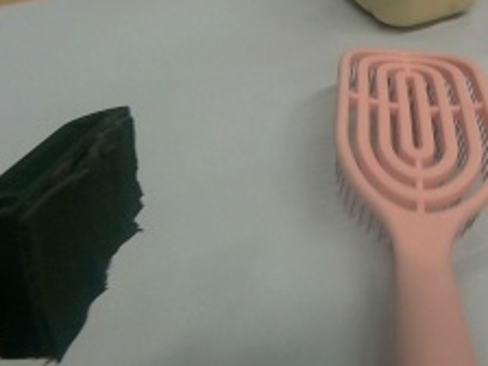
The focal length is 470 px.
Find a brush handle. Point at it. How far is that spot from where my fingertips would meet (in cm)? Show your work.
Where the fingertips would meet: at (330, 149), depth: about 11.4 cm
Brush handle: at (434, 356), depth: about 14.2 cm
Forward = object depth - fingertip depth = 14.2 - 11.4 = 2.8 cm
Right of the fingertips: about 3.4 cm
Down from the fingertips: about 6.4 cm
Total distance = sqrt(forward^2 + right^2 + down^2) = sqrt(2.8^2 + 3.4^2 + 6.4^2) = 7.8 cm
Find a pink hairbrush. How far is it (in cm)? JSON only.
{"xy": [419, 136], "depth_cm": 21.1}
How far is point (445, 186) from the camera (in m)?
0.191
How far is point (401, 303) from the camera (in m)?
0.160
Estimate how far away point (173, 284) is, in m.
0.194
